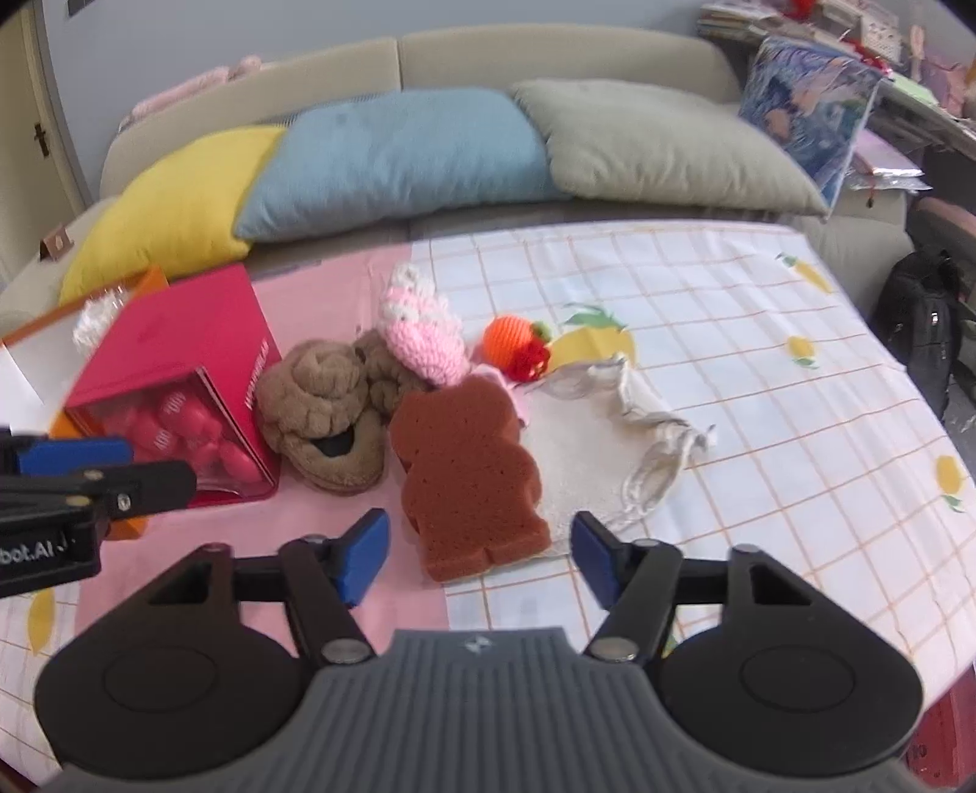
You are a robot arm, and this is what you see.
How wide is the brown sponge, for grasping purposes, in millimetres?
Answer:
73 millimeters
How far into the scene is the brown sponge, counting from the camera, in millimetres?
Answer:
241 millimeters
how far apart the pink mat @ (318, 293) and the brown sponge @ (473, 474)
Measure in millimetres.
Answer:
314 millimeters
